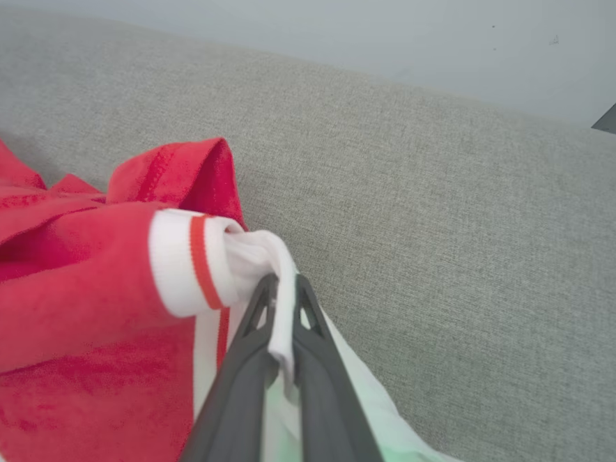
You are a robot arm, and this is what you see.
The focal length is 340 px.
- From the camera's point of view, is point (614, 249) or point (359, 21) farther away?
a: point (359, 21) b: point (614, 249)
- a
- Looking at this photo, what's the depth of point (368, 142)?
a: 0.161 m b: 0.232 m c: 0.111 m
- b
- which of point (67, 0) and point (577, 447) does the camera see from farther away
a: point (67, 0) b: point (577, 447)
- a
